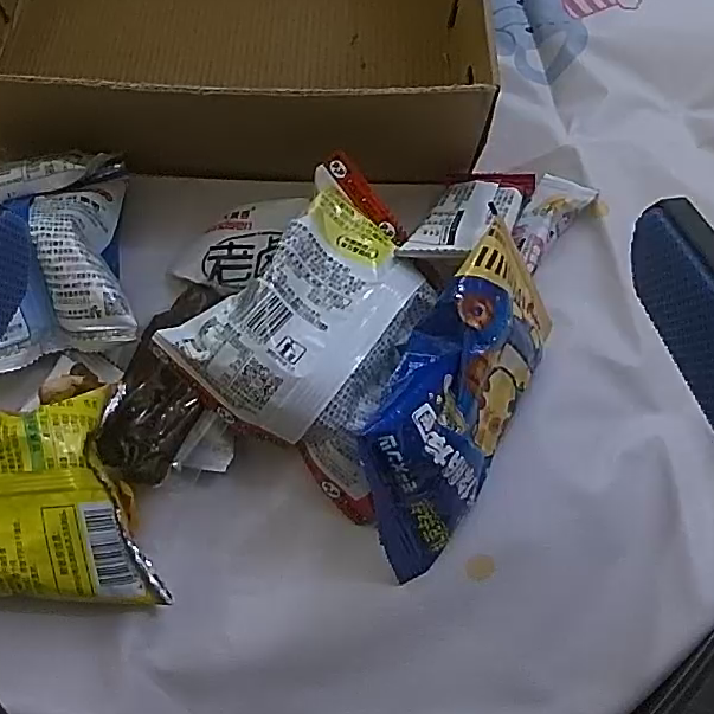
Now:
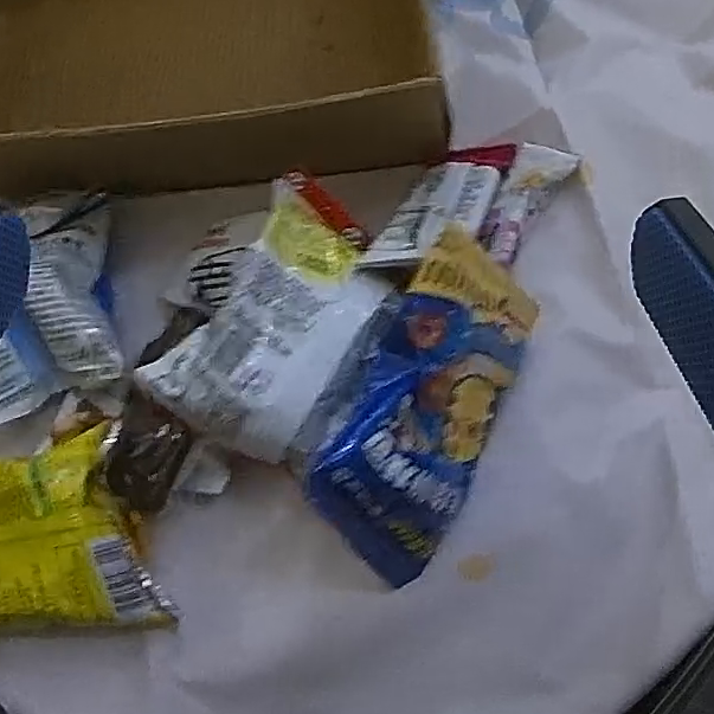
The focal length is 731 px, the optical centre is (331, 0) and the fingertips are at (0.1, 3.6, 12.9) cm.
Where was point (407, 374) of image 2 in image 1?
[447, 355]
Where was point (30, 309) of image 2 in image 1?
[42, 261]
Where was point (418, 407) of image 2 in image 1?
[457, 387]
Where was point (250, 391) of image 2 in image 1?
[285, 360]
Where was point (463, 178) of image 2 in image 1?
[491, 194]
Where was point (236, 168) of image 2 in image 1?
[260, 161]
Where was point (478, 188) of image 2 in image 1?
[507, 204]
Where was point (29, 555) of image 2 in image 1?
[10, 514]
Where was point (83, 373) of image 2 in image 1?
[89, 333]
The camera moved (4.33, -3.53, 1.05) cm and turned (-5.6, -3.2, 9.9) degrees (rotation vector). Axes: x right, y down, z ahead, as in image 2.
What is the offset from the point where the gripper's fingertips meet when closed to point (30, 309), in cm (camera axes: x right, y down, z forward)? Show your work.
In image 1: (42, 261)
Lens distortion: too large to triangulate
Depth ~ 26.7 cm
Right of the camera ~ -12.6 cm
Down from the camera ~ 12.9 cm
Offset = (right, down, depth) - fingertips = (-12.6, 12.9, 26.7) - (0.1, 3.6, 12.9) = (-12.7, 9.3, 13.8) cm
Between the fingers? no
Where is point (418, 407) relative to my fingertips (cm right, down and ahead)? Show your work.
In image 1: (457, 387)
Lens distortion: too large to triangulate
Depth ~ 20.2 cm
Right of the camera ~ 2.7 cm
Down from the camera ~ 12.7 cm
Offset = (right, down, depth) - fingertips = (2.7, 12.7, 20.2) - (0.1, 3.6, 12.9) = (2.6, 9.1, 7.3) cm
Between the fingers? no
